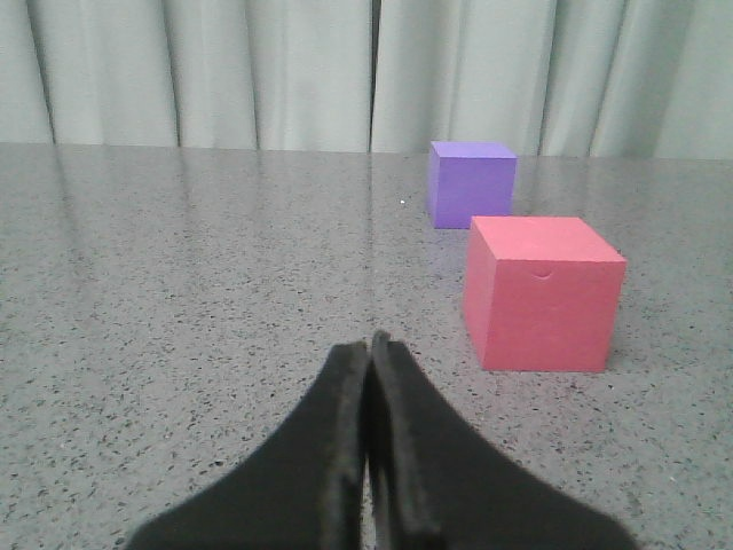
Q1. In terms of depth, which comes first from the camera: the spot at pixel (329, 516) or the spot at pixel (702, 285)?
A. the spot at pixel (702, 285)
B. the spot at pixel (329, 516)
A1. B

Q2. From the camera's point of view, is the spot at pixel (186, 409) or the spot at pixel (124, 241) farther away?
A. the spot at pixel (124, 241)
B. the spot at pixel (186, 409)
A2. A

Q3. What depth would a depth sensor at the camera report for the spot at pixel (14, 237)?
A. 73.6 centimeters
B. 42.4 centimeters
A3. B

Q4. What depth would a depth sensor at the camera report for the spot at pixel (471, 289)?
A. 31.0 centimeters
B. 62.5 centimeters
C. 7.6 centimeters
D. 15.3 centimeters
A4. A

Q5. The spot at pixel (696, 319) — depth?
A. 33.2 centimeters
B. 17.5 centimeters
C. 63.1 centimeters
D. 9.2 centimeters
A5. A

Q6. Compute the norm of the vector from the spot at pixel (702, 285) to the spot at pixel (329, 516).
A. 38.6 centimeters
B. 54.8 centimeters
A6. A

